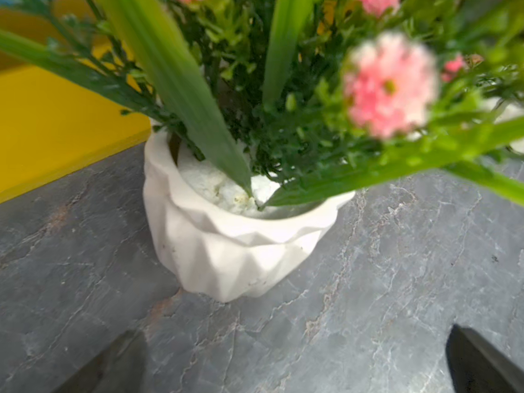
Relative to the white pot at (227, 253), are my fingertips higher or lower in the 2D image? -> In the 2D image, the fingertips appear lower than the white pot at (227, 253).
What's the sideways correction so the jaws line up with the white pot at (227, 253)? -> It's 2.2 cm left.
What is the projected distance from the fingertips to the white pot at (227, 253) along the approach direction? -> The white pot at (227, 253) is 2.4 cm ahead.
